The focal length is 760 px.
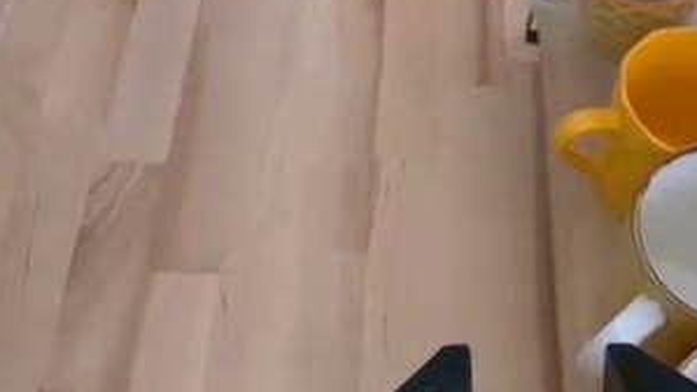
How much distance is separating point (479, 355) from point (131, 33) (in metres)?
0.346

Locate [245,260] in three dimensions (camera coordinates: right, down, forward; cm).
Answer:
(-6.3, 4.2, 50.2)

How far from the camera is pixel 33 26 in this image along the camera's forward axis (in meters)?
0.601

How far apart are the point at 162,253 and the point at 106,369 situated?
0.079m

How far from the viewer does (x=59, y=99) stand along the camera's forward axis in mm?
569

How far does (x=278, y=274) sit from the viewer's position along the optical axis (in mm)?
496

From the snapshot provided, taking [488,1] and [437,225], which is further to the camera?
[488,1]

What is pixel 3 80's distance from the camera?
1.896 feet

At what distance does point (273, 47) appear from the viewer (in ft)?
1.917

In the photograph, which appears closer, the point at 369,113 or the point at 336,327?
the point at 336,327

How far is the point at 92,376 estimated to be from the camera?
471 millimetres

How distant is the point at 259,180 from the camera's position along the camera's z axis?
0.530 m

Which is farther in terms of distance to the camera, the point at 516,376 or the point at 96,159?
the point at 96,159

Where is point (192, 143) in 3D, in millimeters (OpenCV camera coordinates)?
(-103, -35, 547)

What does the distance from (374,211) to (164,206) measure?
136mm

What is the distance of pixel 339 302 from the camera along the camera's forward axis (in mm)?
485

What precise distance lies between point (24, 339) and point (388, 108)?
274mm

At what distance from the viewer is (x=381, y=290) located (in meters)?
0.487

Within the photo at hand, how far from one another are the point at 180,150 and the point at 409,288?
183mm

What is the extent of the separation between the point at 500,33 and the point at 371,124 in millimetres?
129

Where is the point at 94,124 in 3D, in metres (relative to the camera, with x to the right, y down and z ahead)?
(-0.169, -0.047, 0.557)

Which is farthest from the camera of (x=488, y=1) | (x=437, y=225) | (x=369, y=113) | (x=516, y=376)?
(x=488, y=1)

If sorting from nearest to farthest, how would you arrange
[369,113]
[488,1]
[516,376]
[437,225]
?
[516,376], [437,225], [369,113], [488,1]
